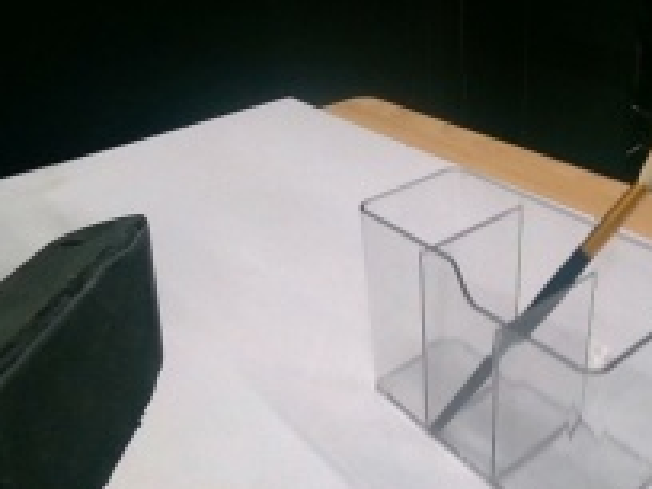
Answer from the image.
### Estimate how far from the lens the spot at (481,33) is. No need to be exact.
63 in.

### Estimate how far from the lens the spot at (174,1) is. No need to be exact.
51 in.

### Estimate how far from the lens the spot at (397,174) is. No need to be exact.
22 in.

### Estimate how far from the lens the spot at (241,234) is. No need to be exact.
20 in.

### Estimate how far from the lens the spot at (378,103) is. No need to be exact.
31 in.

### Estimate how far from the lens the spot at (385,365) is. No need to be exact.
13 in.

